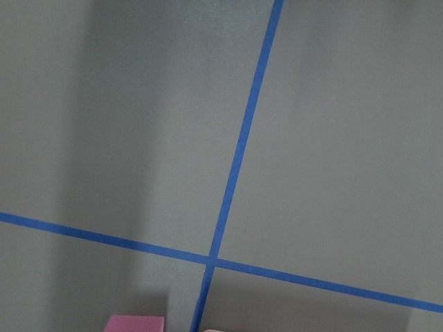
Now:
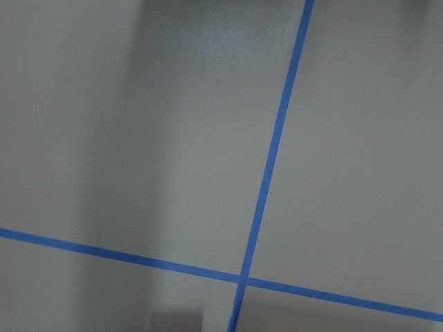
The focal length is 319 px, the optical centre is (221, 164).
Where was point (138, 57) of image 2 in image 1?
[99, 19]
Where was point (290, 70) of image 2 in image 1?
[266, 36]
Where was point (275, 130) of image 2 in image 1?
[248, 102]
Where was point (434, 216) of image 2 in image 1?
[418, 199]
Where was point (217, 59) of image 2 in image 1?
[185, 21]
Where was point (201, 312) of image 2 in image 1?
[166, 294]
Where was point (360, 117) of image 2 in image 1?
[342, 89]
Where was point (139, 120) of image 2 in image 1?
[100, 89]
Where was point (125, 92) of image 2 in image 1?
[84, 57]
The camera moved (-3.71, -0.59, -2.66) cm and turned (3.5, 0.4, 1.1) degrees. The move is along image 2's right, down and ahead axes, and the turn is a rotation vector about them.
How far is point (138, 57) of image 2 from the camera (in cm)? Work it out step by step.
Match in image 1: (99, 19)
Lens distortion: small
Corrected for the turn = (99, 19) rotated by (-3.5, -0.4, -1.1) degrees = (97, 44)
Parallax in x = 97 - 138 = -41 px
Pixels from centre = 97 - 221 = -124 px
Depth = (focal length * move right - pixels from centre * move ahead) / parallax = (319 * (-3.71) - (-124) * (-2.66)) / (-41) = (-1183.49 - 329.84) / (-41) = -1513.33 / (-41) = 36.9 cm
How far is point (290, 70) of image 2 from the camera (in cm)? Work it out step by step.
Match in image 1: (266, 36)
Lens distortion: small
Corrected for the turn = (266, 36) rotated by (-3.5, -0.4, -1.1) degrees = (261, 57)
Parallax in x = 261 - 290 = -29 px
Pixels from centre = 261 - 221 = 40 px
Depth = (focal length * move right - pixels from centre * move ahead) / parallax = (319 * (-3.71) - 40 * (-2.66)) / (-29) = (-1183.49 - (-106.4)) / (-29) = -1077.09 / (-29) = 37.1 cm
